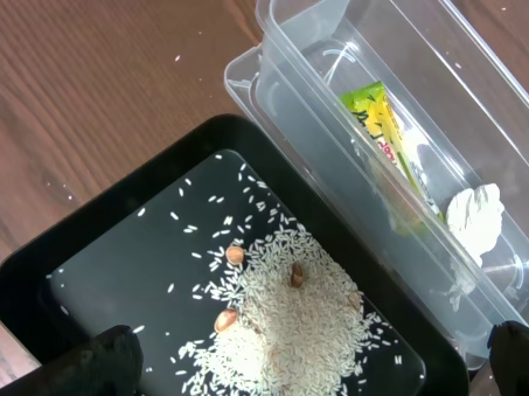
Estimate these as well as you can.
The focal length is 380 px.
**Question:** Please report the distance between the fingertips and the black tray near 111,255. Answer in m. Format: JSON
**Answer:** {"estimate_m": 0.218}

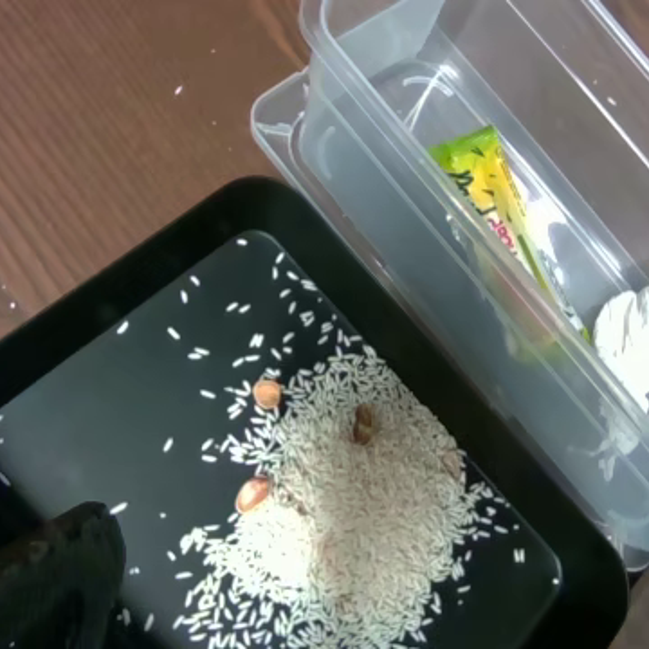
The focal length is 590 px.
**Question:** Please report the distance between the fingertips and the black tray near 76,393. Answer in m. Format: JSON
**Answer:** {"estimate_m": 0.218}

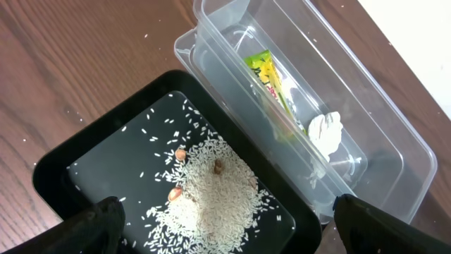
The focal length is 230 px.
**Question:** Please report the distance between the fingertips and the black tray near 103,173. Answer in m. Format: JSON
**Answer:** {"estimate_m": 0.214}

